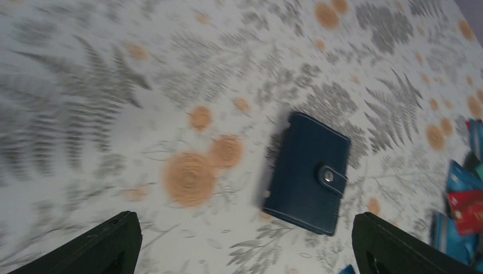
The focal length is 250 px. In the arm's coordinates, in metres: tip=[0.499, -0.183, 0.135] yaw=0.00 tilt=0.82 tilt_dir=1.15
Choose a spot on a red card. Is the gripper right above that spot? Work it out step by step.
Red card: pixel (465, 201)
Going straight down, the gripper lands at: (190, 218)
Error right in the image ≈ 0.381 m
Error up in the image ≈ 0.015 m
Image right, in the arm's axes = (cos(yaw), sin(yaw)) = (cos(0.00), sin(0.00)) = (1.000, 0.000)
Image up, in the arm's axes = (-sin(yaw), cos(yaw)) = (0.000, 1.000)
Move = error right · image right + error up · image up = 0.381 · (1.000, 0.000) + 0.015 · (0.000, 1.000) = (0.381, 0.015) m
Target = tip + move = (0.499, -0.183) + (0.381, 0.015) = (0.880, -0.168) m
Distance to move = √(0.381² + 0.015²) = 0.381 m
Lined up (within 0.02 m)? 0.381 ≥ 0.02, so no
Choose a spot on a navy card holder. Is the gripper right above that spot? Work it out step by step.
Navy card holder: pixel (309, 179)
Going straight down, the gripper lands at: (190, 218)
Error right in the image ≈ 0.107 m
Error up in the image ≈ 0.033 m
Image right, in the arm's axes = (cos(yaw), sin(yaw)) = (cos(0.00), sin(0.00)) = (1.000, 0.000)
Image up, in the arm's axes = (-sin(yaw), cos(yaw)) = (0.000, 1.000)
Move = error right · image right + error up · image up = 0.107 · (1.000, 0.000) + 0.033 · (0.000, 1.000) = (0.107, 0.033) m
Target = tip + move = (0.499, -0.183) + (0.107, 0.033) = (0.606, -0.150) m
Distance to move = √(0.107² + 0.033²) = 0.112 m
Lined up (within 0.02 m)? 0.112 ≥ 0.02, so no
